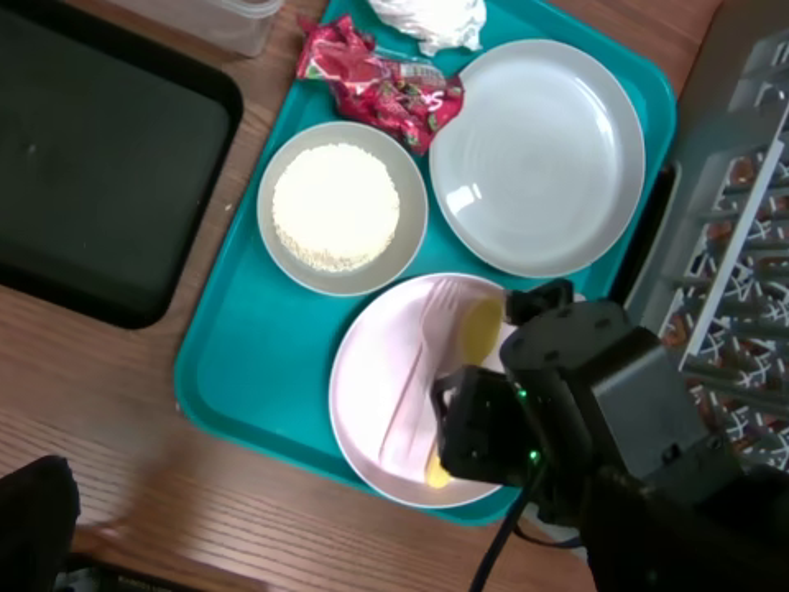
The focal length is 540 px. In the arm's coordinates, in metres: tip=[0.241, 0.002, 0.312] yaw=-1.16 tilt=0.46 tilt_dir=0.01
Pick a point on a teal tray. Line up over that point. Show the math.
Teal tray: at (268, 328)
Where the gripper would land: (250, 324)
Gap right in the image: about 0.014 m
Gap up in the image: about -0.003 m
Image right, in the arm's axes = (cos(yaw), sin(yaw)) = (cos(-1.16), sin(-1.16)) = (0.399, -0.917)
Image up, in the arm's axes = (-sin(yaw), cos(yaw)) = (0.917, 0.399)
Move = gap right * image right + gap up * image up = 0.014 * (0.399, -0.917) + (-0.003) * (0.917, 0.399) = (0.003, -0.014) m
Target = tip + move = (0.241, 0.002) + (0.003, -0.014) = (0.244, -0.012) m
Distance to move = sqrt(0.003^2 + (-0.014)^2) = 0.014 m
Lined up before moving (within 0.02 m)? 0.014 < 0.02, so yes
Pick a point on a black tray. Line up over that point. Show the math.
Black tray: at (20, 134)
Where the gripper would land: (250, 324)
Gap right in the image: about -0.162 m
Gap up in the image: about 0.137 m
Image right, in the arm's axes = (cos(yaw), sin(yaw)) = (cos(-1.16), sin(-1.16)) = (0.399, -0.917)
Image up, in the arm's axes = (-sin(yaw), cos(yaw)) = (0.917, 0.399)
Move = gap right * image right + gap up * image up = -0.162 * (0.399, -0.917) + 0.137 * (0.917, 0.399) = (0.061, 0.203) m
Target = tip + move = (0.241, 0.002) + (0.061, 0.203) = (0.302, 0.205) m
Distance to move = sqrt(0.061^2 + 0.203^2) = 0.212 m
Lined up before moving (within 0.02 m)? 0.212 >= 0.02, so no
